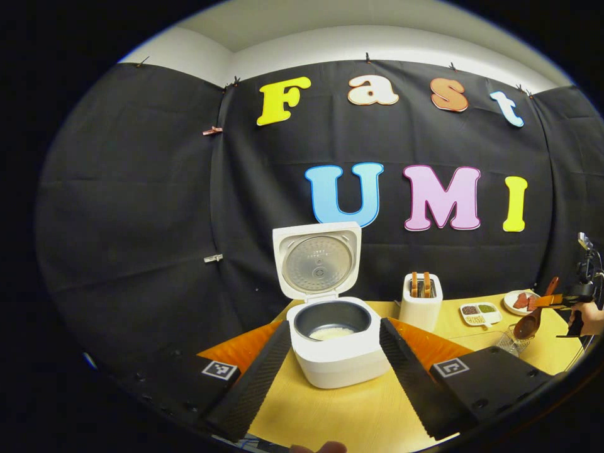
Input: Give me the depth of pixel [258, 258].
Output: Pixel [258, 258] sits about 1.006 meters away.
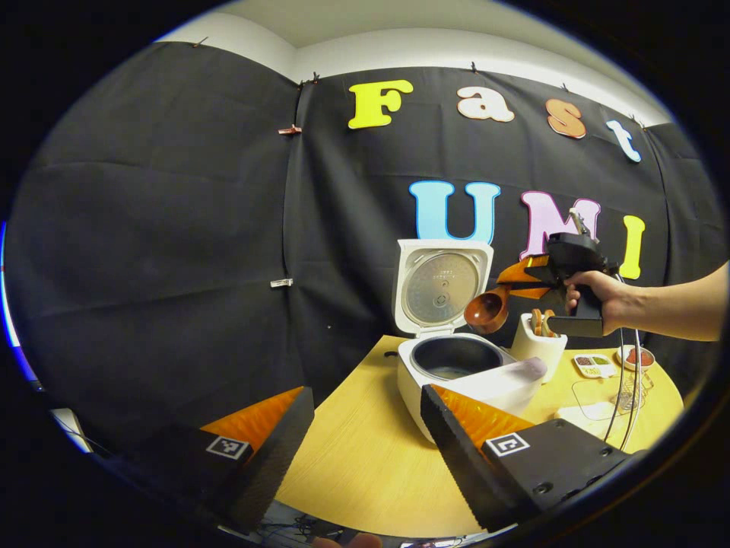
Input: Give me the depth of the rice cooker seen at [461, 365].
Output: The rice cooker seen at [461, 365] sits about 0.566 meters away.
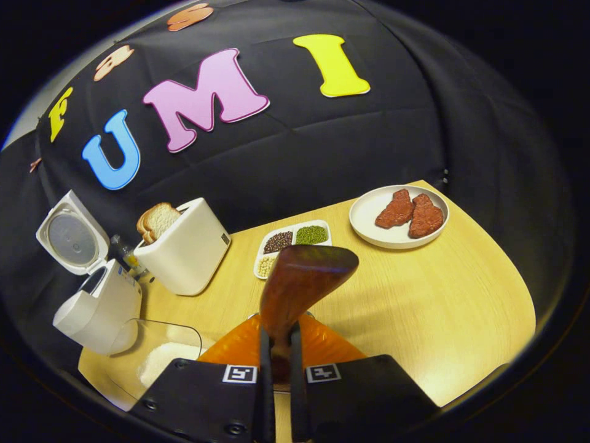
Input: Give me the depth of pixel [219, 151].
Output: Pixel [219, 151] sits about 0.527 meters away.
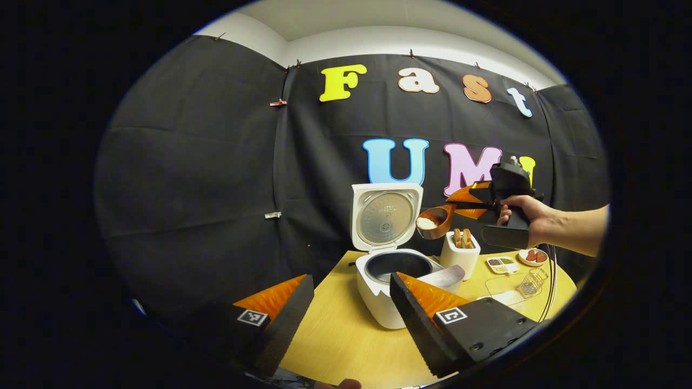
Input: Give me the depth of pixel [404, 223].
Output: Pixel [404, 223] sits about 0.573 meters away.
